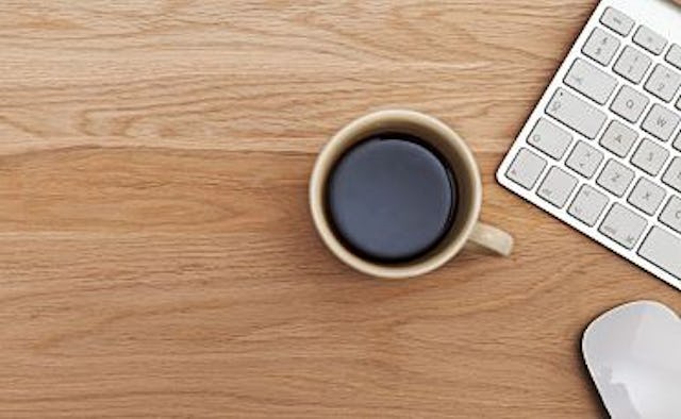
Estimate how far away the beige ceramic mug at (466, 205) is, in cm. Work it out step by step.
Endpoints: (318, 234), (510, 235)
Physical size ≈ 9.7 cm
Apparent size = √((510 - 318)² + (235 - 234)²) = 192 px
Focal length ≈ 1810 px
Depth = focal length × physical size / apparent size = 1810 × 9.7 / 192 = 91.4 cm
